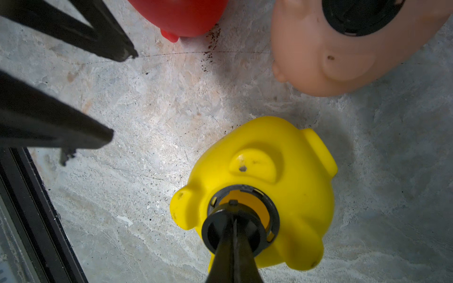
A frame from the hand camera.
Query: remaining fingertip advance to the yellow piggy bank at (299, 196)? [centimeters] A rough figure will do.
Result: 1 centimeter
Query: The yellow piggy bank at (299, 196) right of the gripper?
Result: yes
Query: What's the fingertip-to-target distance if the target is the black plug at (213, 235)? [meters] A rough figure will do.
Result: 0.01 meters
